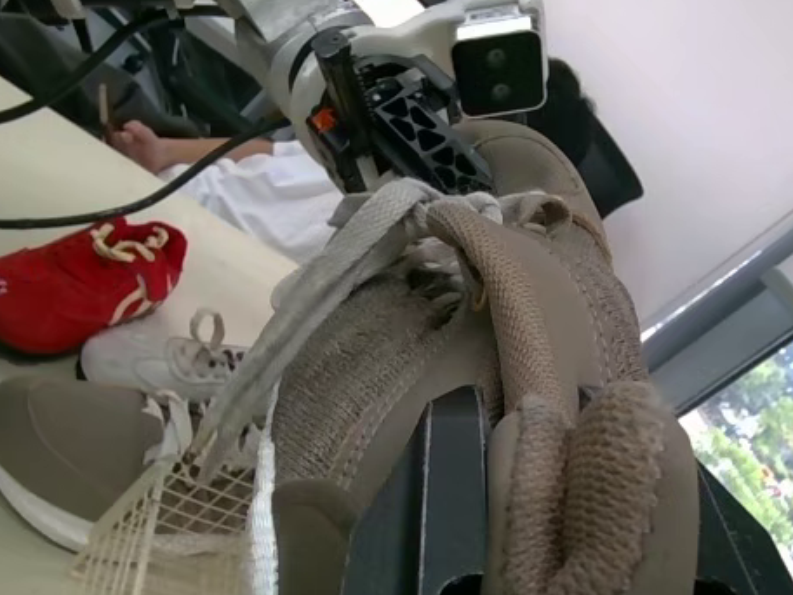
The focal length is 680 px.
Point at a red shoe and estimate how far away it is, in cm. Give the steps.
Location: (40, 300)
Opposite edges: (61, 238), (92, 334)
Apparent span = √((92 - 61)² + (334 - 238)²) = 101 px
True span ≈ 6.5 cm
Distance from the camera = focal length · true span / apparent span = 680 · 6.5 / 101 = 43.8 cm
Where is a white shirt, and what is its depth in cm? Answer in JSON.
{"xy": [279, 195], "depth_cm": 102.4}
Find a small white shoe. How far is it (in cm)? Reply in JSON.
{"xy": [152, 361], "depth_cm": 45.7}
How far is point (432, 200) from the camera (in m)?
0.12
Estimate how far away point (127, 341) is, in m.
0.46
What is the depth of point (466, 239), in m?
0.11
